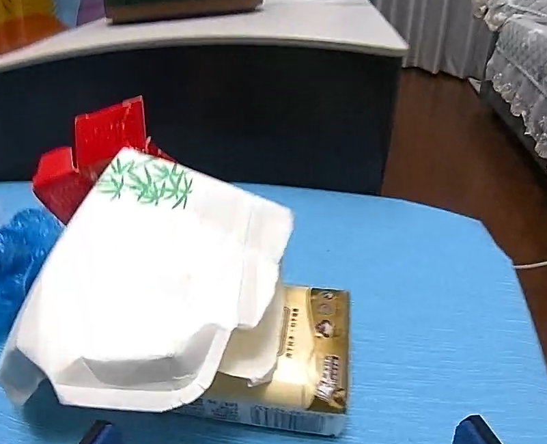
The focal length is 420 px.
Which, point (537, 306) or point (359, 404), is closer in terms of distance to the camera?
point (359, 404)

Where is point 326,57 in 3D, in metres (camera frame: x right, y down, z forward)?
(0.029, -0.095, 0.226)

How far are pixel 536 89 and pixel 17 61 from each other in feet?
3.935

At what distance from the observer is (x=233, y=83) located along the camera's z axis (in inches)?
9.55

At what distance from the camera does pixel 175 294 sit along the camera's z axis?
11.8 centimetres

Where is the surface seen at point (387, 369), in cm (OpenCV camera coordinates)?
(4.7, 6.0, 16.1)

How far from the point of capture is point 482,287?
0.667 ft

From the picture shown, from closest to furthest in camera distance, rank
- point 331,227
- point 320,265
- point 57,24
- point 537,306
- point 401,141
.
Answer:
point 320,265 → point 331,227 → point 57,24 → point 537,306 → point 401,141

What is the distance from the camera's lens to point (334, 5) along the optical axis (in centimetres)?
45.0

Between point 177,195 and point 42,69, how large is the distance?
0.630 ft

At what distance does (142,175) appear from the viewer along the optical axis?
14.6 centimetres

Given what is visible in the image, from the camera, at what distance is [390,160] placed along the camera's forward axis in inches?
41.54

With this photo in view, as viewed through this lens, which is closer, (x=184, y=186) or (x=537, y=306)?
(x=184, y=186)

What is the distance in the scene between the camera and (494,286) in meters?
0.205

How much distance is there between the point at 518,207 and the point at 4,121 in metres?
1.026

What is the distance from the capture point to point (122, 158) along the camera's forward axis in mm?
149

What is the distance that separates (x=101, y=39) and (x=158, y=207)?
18.9 centimetres

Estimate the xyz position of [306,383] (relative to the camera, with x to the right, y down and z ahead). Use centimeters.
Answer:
(1.1, 5.2, 12.8)

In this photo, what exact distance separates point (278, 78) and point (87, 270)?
0.165 m

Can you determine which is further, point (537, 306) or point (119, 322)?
point (537, 306)

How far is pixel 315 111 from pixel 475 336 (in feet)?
0.505

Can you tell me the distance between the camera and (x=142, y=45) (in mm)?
236

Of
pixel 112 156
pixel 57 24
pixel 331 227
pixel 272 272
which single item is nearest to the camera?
pixel 272 272
